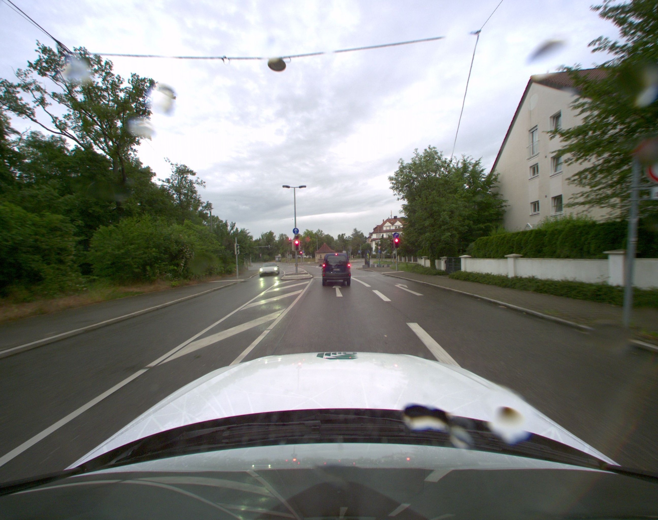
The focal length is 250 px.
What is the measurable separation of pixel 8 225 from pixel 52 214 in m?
3.56

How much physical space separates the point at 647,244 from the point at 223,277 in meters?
29.4

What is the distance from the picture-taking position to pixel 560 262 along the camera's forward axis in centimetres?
910

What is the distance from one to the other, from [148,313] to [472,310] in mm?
10213

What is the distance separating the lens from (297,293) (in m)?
10.8

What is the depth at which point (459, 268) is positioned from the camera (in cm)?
1741

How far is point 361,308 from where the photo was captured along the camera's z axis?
755cm

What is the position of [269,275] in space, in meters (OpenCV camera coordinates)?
(-6.60, 1.68, 25.55)

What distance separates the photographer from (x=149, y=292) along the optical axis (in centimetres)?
1464

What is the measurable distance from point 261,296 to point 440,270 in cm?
1302

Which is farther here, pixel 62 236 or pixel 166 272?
pixel 166 272

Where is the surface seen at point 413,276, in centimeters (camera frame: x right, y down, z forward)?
(560, 125, 1715)

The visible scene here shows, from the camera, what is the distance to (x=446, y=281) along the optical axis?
13486 millimetres

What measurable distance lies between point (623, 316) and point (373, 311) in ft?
18.0

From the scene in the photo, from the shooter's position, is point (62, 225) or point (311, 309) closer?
point (311, 309)

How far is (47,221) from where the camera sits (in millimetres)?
10397

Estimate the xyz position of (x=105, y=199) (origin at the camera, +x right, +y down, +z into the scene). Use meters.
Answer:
(-22.75, -5.83, 24.61)

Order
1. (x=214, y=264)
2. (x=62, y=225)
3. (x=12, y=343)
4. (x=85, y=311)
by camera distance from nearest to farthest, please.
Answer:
1. (x=12, y=343)
2. (x=85, y=311)
3. (x=62, y=225)
4. (x=214, y=264)

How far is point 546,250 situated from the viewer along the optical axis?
9.97 meters

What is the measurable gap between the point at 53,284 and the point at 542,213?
91.7 feet

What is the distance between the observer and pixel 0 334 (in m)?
6.24

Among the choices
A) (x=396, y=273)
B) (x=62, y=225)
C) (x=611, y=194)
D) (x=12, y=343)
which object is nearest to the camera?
(x=12, y=343)

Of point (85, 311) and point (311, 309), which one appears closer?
point (311, 309)
